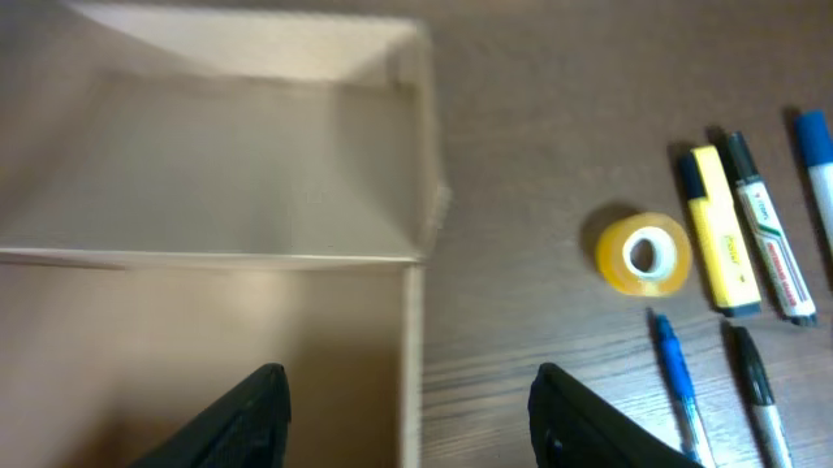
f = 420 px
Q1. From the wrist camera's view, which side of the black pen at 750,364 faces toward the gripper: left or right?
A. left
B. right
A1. A. left

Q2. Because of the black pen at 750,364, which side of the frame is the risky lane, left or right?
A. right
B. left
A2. A. right

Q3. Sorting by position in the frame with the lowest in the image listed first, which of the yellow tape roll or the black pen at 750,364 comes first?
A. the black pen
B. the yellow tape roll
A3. A. the black pen

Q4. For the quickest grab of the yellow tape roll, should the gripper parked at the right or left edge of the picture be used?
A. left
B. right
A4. B. right

